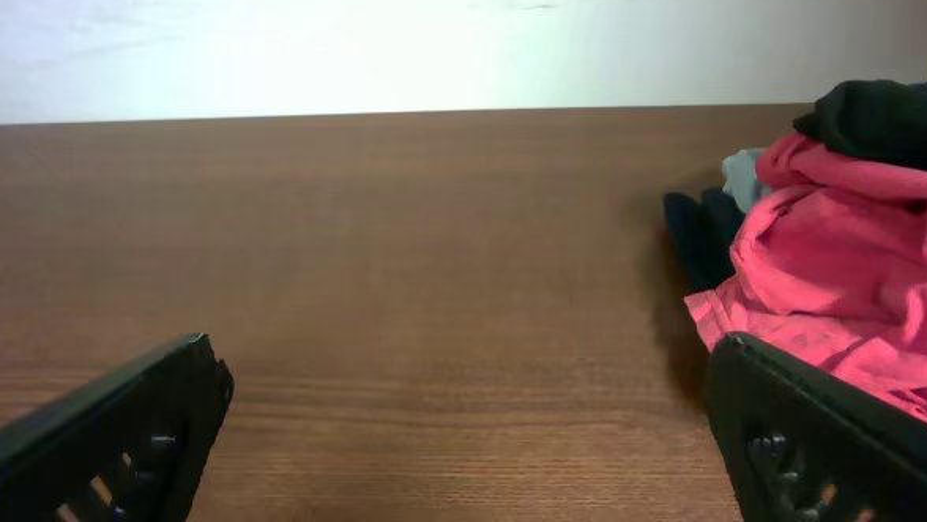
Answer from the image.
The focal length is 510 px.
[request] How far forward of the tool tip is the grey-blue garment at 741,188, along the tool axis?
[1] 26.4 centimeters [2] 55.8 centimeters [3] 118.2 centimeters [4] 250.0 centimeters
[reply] 1
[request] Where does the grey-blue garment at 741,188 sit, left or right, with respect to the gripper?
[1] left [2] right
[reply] 2
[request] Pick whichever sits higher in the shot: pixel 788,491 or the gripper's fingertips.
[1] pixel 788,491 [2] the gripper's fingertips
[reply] 2
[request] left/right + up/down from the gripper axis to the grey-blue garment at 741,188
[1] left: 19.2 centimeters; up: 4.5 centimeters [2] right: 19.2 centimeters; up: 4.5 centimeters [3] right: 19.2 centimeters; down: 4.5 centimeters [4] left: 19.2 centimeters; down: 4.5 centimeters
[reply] 3
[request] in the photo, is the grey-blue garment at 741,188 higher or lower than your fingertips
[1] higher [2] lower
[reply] 1
